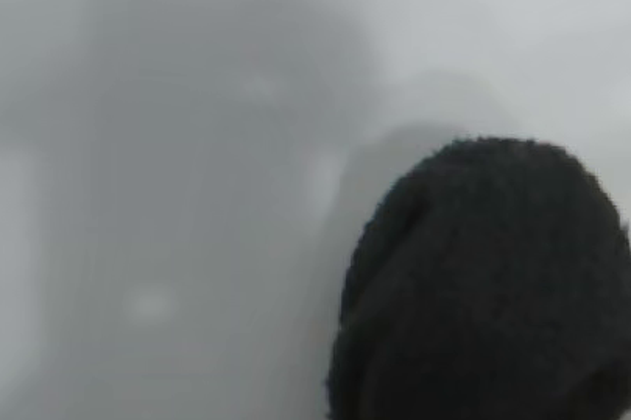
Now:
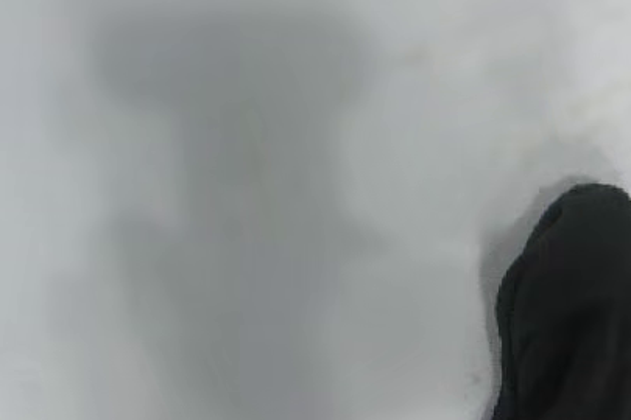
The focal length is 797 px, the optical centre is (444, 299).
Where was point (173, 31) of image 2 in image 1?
[128, 162]
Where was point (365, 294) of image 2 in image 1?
out of view
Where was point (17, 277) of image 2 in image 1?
out of view
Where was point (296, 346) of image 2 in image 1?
out of view
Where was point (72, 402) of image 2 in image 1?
out of view
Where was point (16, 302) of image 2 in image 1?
out of view
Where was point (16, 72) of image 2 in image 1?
out of view
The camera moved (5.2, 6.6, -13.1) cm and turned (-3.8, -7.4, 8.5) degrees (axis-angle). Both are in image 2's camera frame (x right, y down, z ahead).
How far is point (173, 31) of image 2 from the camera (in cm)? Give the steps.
Same point in image 1: (128, 162)
Lens distortion: small
Without the rotation = (128, 162) rotated by (3.8, 7.4, -8.5) degrees = (219, 154)
Parallax in y = 154 − 31 = 123 px
Pixels from centre = 154 − 299 = -145 px
Depth = (focal length × move down − pixels from centre × move ahead) / parallax = (797 × 6.6 − (-145) × (-13.1)) / 123 = (5260.2 − 1899.5) / 123 = 3360.7 / 123 = 27.3 cm
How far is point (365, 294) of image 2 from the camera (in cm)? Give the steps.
Same point in image 1: out of view, so can't triangulate
Estimated depth ≈ 26.5 cm
